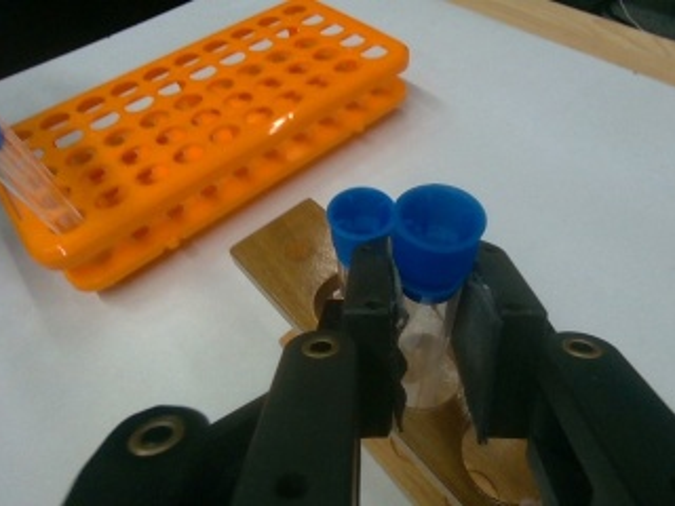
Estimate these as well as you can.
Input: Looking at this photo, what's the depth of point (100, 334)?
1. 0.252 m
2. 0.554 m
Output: 1
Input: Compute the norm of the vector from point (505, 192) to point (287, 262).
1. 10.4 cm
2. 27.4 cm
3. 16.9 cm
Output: 3
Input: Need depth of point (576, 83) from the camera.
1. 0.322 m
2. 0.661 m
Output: 1
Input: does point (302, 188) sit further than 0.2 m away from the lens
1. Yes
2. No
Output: 1
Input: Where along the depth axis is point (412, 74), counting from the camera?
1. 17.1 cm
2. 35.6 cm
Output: 2
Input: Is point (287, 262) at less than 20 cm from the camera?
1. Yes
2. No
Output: 1
